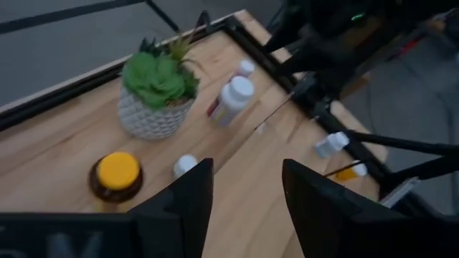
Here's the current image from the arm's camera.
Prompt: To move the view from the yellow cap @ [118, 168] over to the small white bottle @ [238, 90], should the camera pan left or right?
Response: right

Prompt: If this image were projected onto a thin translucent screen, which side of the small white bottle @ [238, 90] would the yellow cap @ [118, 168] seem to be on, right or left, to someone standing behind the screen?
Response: right

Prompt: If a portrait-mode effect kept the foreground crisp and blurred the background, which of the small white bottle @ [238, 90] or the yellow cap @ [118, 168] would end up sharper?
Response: the yellow cap

